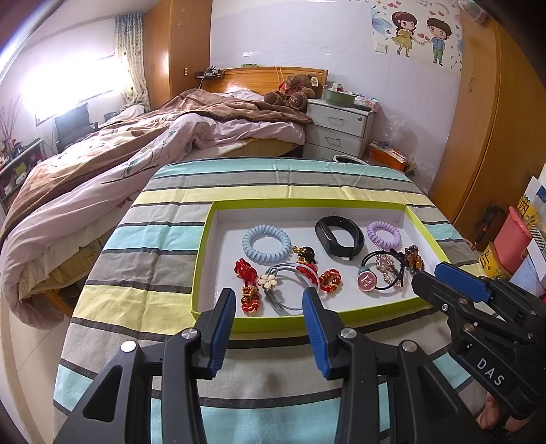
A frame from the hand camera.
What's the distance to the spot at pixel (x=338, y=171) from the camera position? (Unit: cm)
40.2 cm
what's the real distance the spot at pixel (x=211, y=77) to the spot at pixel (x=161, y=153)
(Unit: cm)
187.8 cm
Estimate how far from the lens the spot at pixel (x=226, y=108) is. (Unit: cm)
100.3 cm
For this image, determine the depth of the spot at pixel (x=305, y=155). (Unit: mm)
1363 mm
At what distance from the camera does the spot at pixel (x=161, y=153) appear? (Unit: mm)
572 mm
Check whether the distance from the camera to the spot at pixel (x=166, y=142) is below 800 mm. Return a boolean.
true
